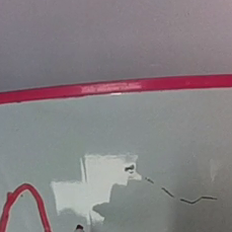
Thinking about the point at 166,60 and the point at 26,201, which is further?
the point at 166,60

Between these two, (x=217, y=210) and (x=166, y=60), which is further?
(x=166, y=60)

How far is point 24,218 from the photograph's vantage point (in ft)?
0.545

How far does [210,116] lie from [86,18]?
16.02 inches

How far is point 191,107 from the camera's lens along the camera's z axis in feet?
0.513

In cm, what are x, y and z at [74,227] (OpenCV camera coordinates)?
(-2.0, 5.4, 16.2)

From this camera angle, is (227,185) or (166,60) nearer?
(227,185)

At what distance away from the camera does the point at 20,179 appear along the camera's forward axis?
0.168 meters

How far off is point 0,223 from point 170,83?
4.35 inches

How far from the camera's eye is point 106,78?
583 mm

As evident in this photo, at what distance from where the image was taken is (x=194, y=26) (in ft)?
1.595

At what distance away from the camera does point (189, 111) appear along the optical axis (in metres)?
0.157

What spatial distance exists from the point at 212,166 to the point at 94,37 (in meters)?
0.421

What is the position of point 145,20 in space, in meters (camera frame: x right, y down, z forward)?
(0.044, -0.140, 0.501)

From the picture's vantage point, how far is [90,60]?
56.9cm

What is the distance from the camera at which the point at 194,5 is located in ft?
1.530

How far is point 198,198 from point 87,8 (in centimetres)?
41.8

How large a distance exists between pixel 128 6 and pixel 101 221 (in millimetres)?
396

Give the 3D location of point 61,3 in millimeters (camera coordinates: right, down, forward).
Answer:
(-81, -175, 517)

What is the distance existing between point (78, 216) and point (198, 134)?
2.71 inches

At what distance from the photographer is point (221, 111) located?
6.08 inches
